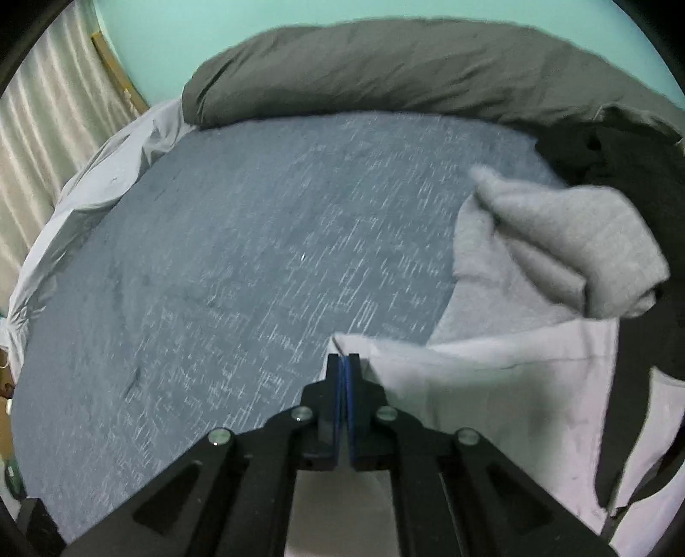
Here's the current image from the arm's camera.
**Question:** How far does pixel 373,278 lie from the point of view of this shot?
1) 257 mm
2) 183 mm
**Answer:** 2

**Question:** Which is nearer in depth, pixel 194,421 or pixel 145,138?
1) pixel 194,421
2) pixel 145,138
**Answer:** 1

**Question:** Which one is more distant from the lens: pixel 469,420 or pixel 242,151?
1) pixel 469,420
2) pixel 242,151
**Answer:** 2

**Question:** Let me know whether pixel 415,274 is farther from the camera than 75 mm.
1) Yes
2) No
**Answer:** 1

